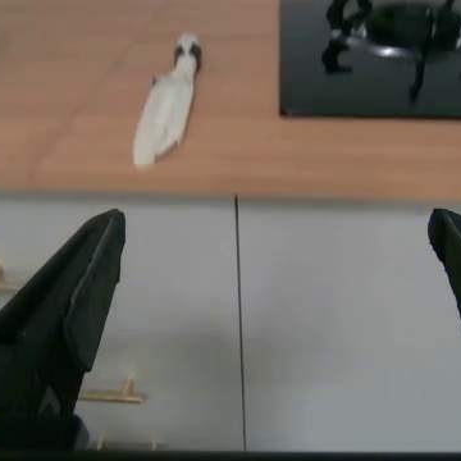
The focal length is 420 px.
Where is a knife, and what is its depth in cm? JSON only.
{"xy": [161, 127], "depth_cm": 32.4}
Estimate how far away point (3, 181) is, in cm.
29.9
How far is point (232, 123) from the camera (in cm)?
35.1
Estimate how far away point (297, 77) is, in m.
0.418
